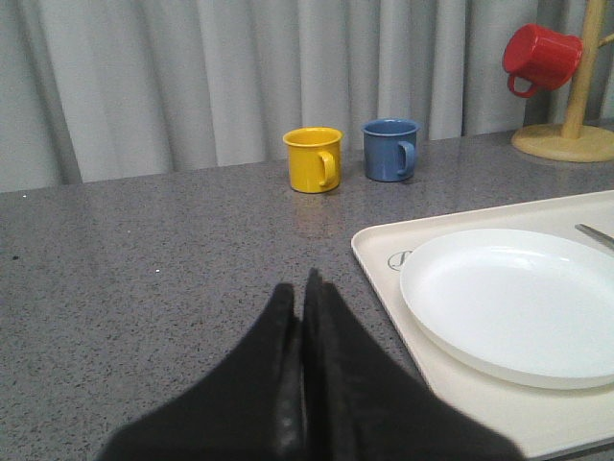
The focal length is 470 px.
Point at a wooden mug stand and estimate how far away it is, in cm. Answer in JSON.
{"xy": [572, 141], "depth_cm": 69.7}
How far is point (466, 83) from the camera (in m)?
0.773
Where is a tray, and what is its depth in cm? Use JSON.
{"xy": [549, 423], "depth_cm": 28.0}
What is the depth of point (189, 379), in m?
0.331
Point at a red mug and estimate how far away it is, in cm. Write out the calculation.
Position in the image: (540, 55)
Edges: (504, 52), (572, 73)
Size in pixels = √((572 − 504)² + (73 − 52)²) = 71 px
Real size ≈ 9.3 cm
Distance from the camera = focal length × real size / size in pixels = 470 × 9.3 / 71 = 61.6 cm
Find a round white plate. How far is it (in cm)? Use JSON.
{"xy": [516, 303], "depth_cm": 37.9}
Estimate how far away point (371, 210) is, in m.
0.558
